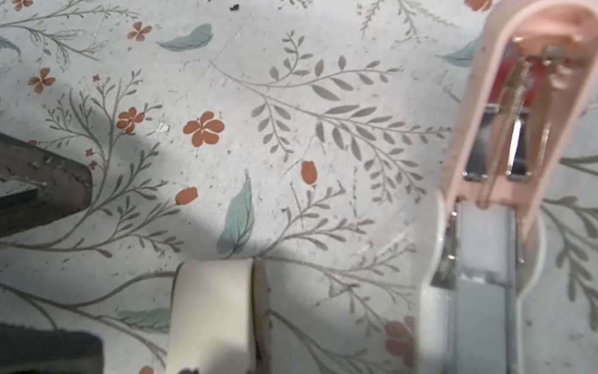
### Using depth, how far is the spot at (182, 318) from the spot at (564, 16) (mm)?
112

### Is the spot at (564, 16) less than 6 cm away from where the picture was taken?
no

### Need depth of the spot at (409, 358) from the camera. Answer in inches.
5.4

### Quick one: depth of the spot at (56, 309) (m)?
0.140

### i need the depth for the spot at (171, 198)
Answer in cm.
15.6

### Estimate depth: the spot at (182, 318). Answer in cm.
10.6

